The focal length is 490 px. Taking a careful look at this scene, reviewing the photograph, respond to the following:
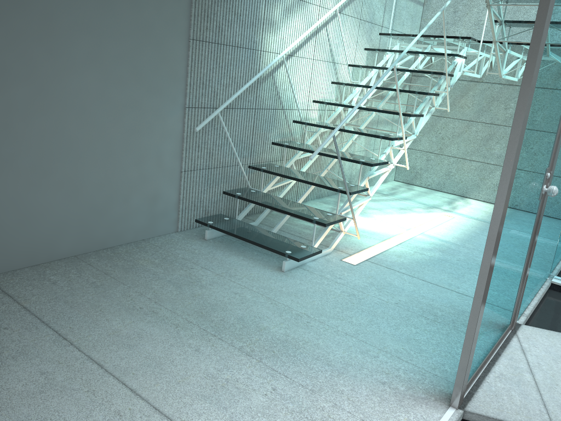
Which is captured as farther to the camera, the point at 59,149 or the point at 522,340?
the point at 59,149

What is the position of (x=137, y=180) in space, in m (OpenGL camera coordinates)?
(-0.84, 0.08, -2.84)

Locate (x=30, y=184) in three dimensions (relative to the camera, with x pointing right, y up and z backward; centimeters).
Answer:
(-121, 4, -235)

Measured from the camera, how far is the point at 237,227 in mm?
3057

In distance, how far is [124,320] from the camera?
2041 mm

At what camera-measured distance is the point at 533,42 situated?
1420mm

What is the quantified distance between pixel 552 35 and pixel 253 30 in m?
2.12

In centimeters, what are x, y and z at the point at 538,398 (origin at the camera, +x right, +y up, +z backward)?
(97, -77, -182)

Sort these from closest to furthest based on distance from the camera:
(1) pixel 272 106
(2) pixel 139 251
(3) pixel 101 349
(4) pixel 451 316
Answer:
(3) pixel 101 349 → (4) pixel 451 316 → (2) pixel 139 251 → (1) pixel 272 106

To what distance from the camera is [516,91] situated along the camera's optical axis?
480cm

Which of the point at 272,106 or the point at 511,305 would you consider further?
the point at 272,106

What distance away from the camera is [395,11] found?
4.80m

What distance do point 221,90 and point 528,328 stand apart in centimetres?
223

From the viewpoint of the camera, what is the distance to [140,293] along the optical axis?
230 cm

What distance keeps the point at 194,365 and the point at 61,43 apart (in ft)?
5.31

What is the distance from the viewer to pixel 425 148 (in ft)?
17.8

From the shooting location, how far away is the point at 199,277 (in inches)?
100.0

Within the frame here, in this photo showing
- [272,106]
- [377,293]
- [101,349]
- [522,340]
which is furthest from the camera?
[272,106]

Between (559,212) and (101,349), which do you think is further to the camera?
(559,212)

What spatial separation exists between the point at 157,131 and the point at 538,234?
210cm

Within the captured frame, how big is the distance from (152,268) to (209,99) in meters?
1.16

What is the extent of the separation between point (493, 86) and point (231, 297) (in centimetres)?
386

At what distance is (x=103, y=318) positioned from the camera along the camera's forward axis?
6.68 feet
